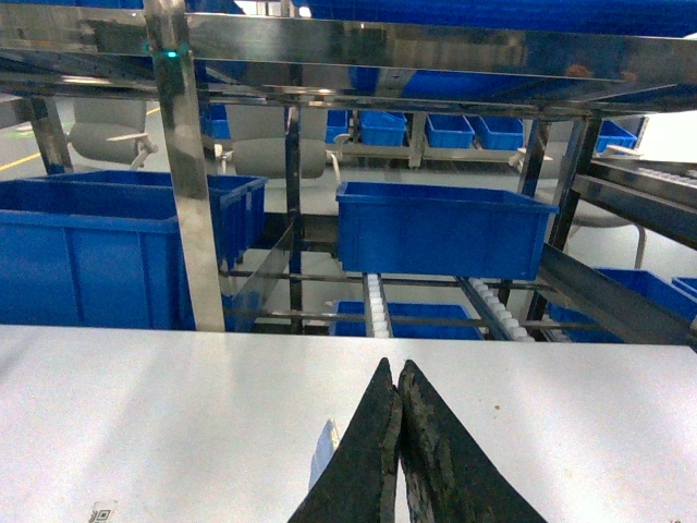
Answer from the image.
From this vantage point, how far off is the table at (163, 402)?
17.3 inches
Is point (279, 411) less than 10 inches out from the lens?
No
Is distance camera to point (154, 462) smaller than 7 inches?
No
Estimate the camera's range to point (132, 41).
15.4 inches
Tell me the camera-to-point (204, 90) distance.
17.5 inches
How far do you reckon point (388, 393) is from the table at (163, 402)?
16.7 inches
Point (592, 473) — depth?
15.3 inches
